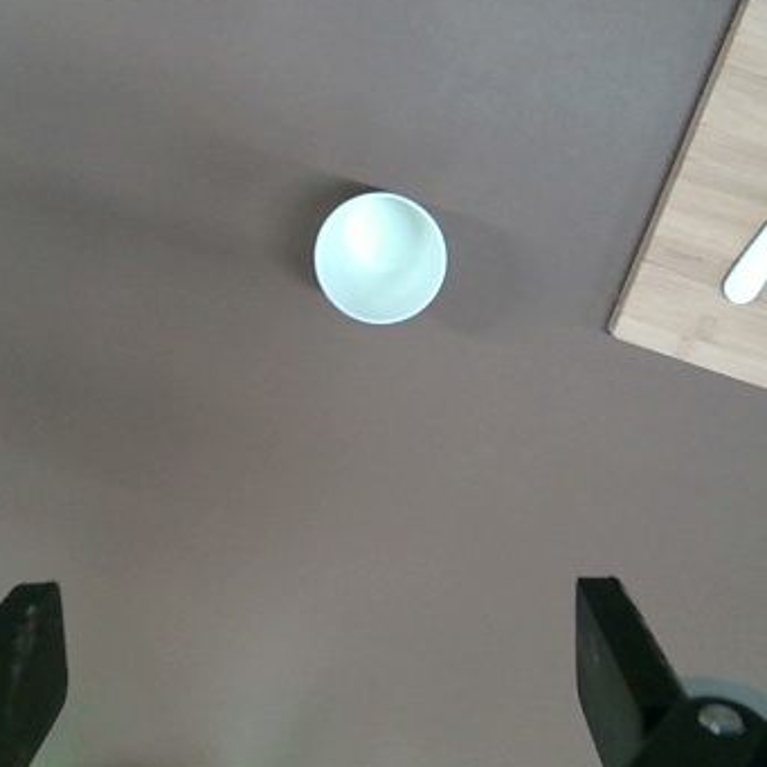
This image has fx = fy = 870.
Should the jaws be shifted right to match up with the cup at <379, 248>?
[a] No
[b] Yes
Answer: b
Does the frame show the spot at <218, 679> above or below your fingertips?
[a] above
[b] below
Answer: b
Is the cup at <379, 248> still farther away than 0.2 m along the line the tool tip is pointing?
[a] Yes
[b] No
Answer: a
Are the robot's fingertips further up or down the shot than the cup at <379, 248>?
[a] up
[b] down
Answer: b
